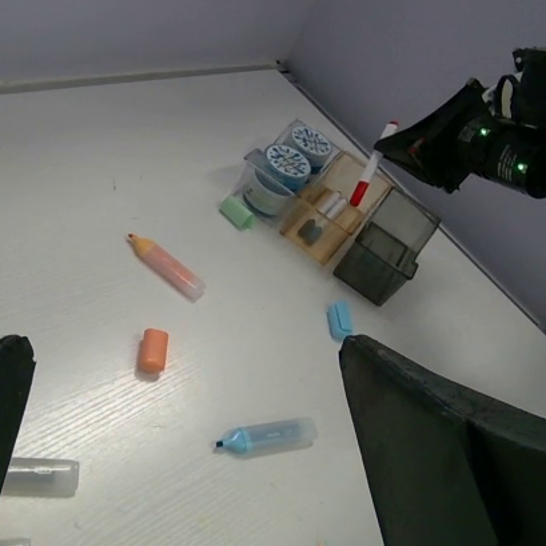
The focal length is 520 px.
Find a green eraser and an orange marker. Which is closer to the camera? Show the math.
Green eraser: pixel (232, 207), depth ~ 64.6 cm
Orange marker: pixel (155, 256), depth ~ 56.0 cm
Depths: 56.0 < 64.6
Answer: orange marker
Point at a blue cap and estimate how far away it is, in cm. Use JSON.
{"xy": [339, 313], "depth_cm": 59.8}
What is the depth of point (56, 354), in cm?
46.5
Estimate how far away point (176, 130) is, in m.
0.728
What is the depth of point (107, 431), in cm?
43.8
